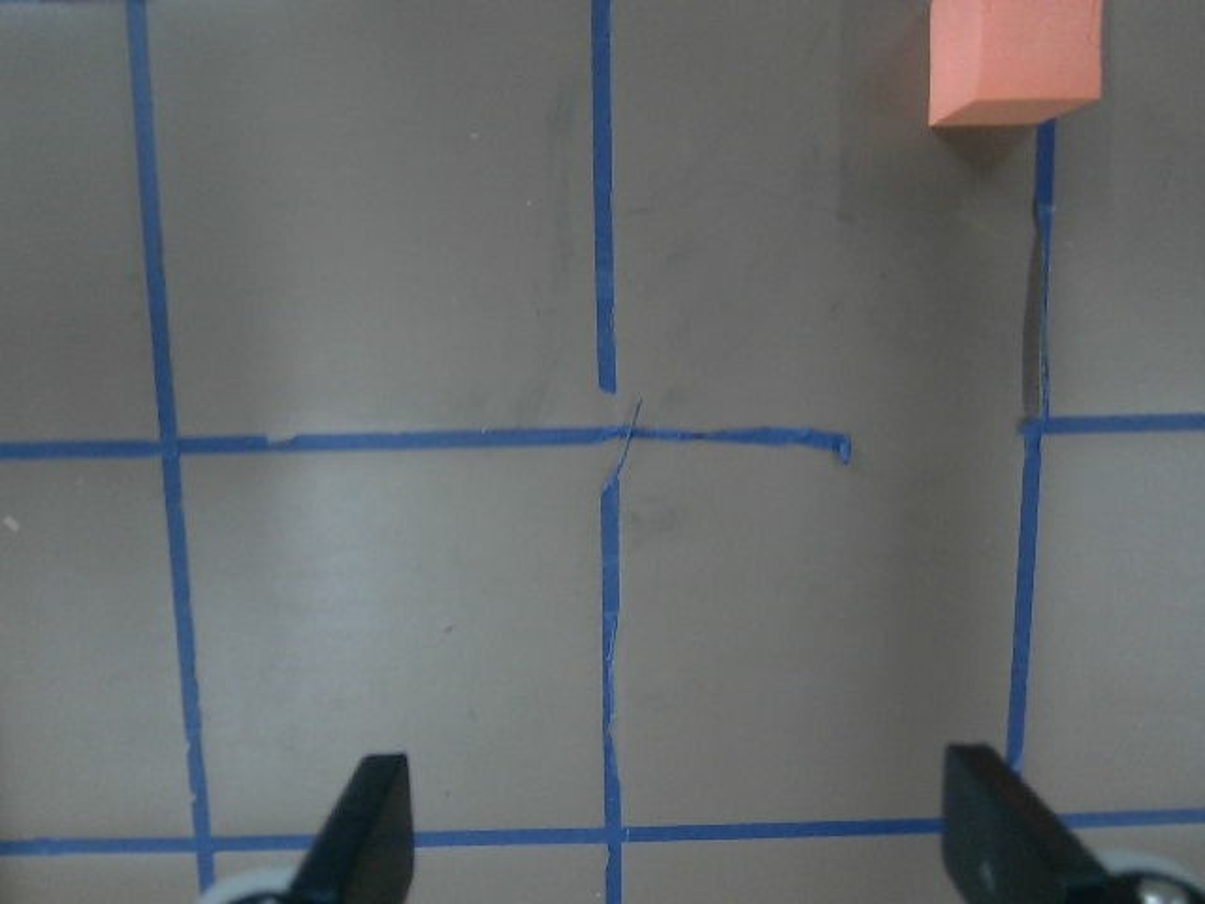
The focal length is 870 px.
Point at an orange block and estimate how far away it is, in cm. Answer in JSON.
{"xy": [1010, 61], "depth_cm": 40.5}
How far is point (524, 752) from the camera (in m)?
0.516
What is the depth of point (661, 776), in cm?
51.8
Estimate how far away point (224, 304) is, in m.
0.475
